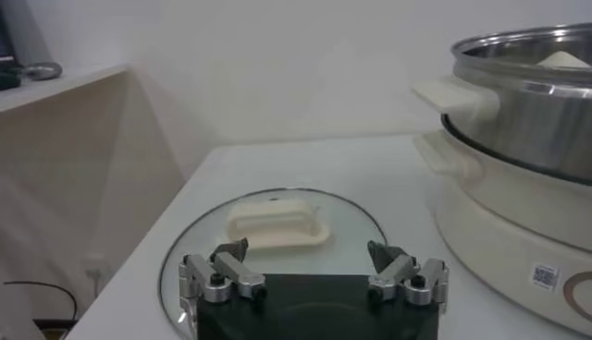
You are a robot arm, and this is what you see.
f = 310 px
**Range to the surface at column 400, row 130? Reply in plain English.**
It's roughly 66.3 centimeters from the lens.

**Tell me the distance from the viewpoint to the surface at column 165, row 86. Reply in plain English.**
It's roughly 66.9 centimeters from the lens.

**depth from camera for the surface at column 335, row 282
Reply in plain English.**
The depth is 15.7 centimeters.

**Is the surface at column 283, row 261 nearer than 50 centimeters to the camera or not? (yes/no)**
Yes

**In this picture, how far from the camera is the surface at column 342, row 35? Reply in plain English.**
The depth is 58.8 centimeters.

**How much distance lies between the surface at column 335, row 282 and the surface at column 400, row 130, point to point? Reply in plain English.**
It's about 56.5 centimeters.

